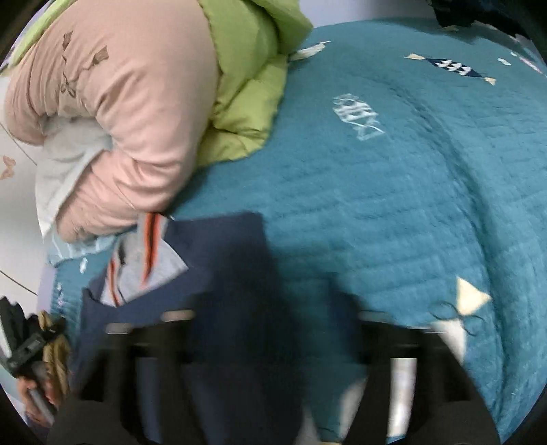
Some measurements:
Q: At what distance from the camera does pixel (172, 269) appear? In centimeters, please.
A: 18.4 cm
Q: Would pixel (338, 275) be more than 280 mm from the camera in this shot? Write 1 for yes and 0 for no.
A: 0
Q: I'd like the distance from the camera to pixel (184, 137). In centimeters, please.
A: 18.2 cm
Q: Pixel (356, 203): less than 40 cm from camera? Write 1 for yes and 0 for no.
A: 1
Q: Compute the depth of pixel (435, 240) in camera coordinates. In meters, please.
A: 0.105 m
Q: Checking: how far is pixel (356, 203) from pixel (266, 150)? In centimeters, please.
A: 11.7 cm
